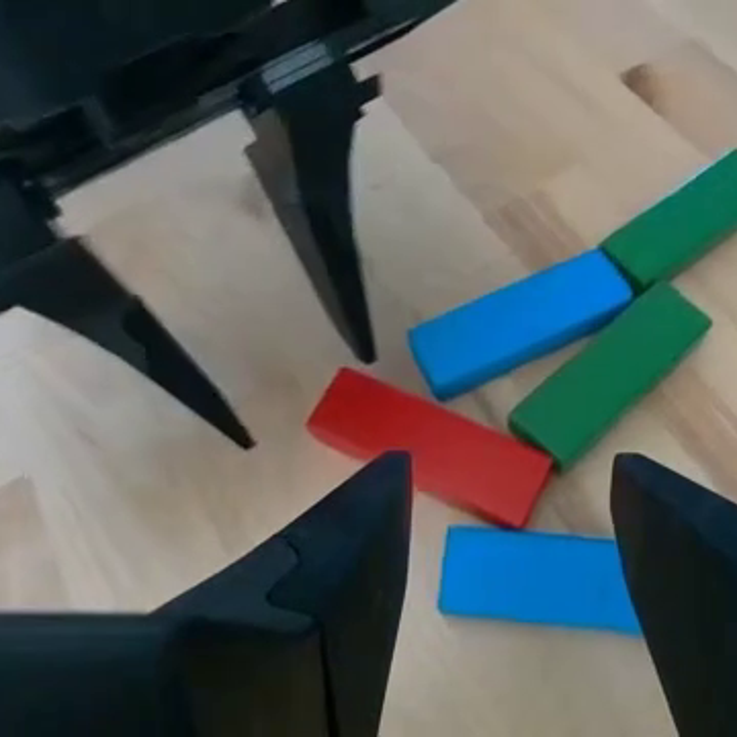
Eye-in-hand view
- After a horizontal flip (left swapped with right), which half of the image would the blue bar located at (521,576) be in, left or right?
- Left.
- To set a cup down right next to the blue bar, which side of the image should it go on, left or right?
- Right.
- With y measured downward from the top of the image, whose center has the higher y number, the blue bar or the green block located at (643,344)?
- The blue bar.
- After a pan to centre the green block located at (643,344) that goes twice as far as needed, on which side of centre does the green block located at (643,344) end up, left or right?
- Left.
